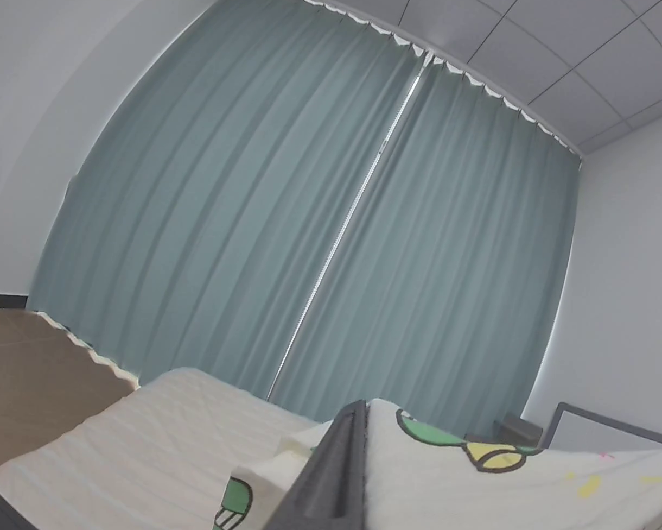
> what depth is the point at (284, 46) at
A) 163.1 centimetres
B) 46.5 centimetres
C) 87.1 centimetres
A) 163.1 centimetres
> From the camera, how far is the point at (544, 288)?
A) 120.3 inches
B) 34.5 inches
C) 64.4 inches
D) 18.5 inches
C) 64.4 inches
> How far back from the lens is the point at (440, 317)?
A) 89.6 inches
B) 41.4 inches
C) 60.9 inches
C) 60.9 inches
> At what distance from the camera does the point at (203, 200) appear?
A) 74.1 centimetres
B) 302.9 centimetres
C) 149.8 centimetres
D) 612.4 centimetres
C) 149.8 centimetres
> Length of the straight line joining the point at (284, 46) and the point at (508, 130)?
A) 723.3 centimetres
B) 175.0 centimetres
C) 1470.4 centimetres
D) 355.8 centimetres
B) 175.0 centimetres
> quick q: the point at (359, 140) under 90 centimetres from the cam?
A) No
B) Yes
A) No
